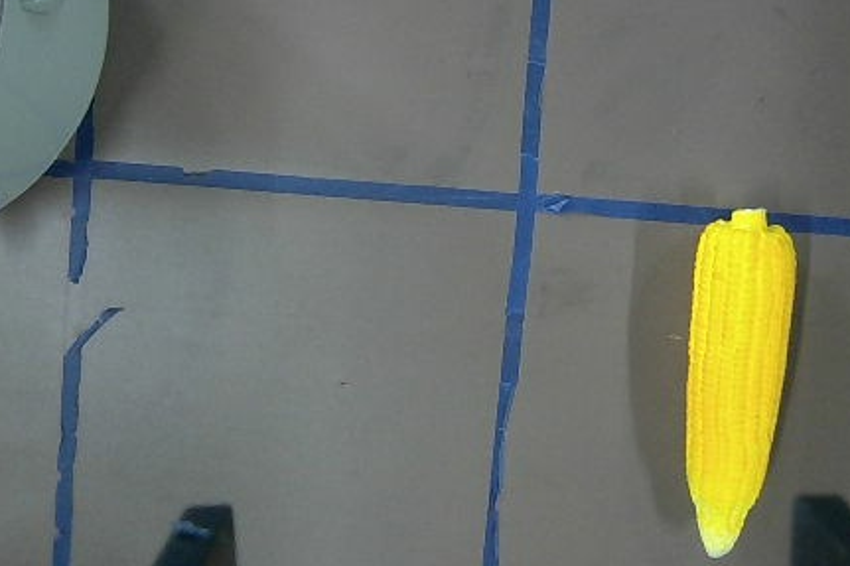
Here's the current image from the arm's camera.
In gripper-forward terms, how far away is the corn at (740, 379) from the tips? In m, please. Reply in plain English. The along-axis distance from the fingertips to the corn at (740, 379) works out to 0.296 m.
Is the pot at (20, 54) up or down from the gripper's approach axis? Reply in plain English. In the gripper's own frame, pointing straight at the pot at (20, 54) requires the gripper to move up.
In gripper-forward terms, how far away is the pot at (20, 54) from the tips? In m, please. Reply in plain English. The along-axis distance from the fingertips to the pot at (20, 54) works out to 0.221 m.
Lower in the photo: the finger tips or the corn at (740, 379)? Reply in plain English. The finger tips are lower in the photo.
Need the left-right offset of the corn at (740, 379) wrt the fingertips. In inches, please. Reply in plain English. To be in line with the corn at (740, 379), the fingertips should slide 5.4 in right.
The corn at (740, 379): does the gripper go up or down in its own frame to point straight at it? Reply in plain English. In the gripper's frame, pointing straight at the corn at (740, 379) requires the gripper to move down.
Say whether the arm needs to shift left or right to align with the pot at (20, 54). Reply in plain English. For alignment with the pot at (20, 54), the direction of travel is left.
